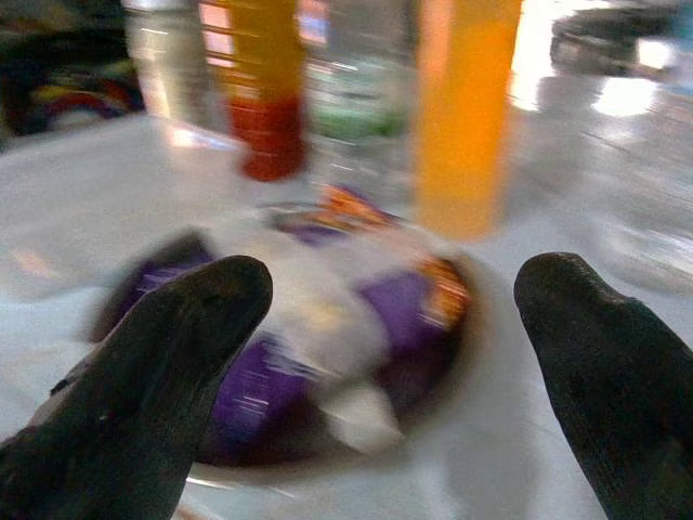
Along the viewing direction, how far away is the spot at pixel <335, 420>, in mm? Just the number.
153
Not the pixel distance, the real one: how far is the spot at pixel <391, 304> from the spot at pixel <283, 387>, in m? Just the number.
0.055
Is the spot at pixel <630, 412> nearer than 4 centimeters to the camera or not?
no
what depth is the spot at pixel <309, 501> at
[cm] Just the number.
14.8
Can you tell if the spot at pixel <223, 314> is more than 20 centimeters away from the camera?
no
